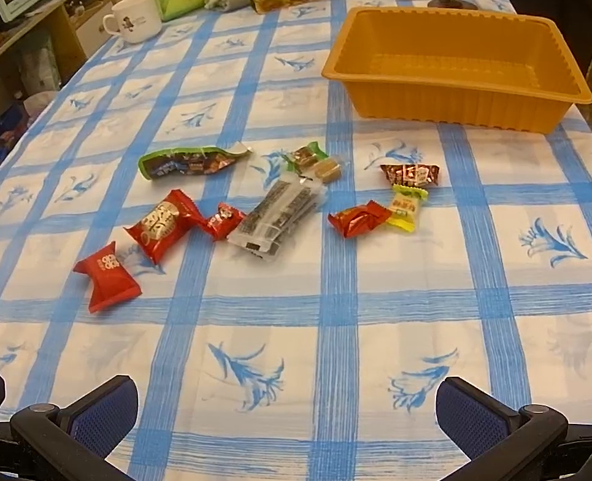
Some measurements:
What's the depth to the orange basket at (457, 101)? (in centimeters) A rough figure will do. 43 cm.
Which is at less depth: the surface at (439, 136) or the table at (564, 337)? The table at (564, 337).
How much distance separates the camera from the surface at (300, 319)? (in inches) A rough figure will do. 13 in.
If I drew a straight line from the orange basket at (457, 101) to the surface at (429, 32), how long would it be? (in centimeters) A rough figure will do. 18 cm.
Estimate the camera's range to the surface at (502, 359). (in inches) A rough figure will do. 11 in.
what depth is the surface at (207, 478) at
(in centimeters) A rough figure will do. 26 cm.
